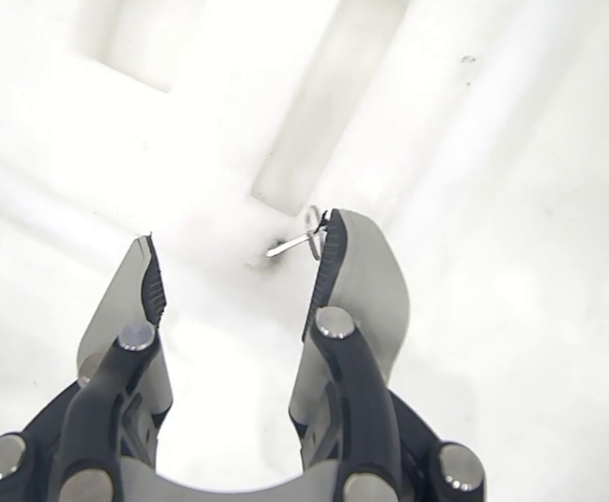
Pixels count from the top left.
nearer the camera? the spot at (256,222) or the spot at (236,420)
the spot at (256,222)

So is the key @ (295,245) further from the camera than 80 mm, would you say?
yes

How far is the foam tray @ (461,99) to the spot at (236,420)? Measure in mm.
195 mm

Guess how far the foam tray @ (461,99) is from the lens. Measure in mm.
141 mm

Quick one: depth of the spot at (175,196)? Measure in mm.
153 mm

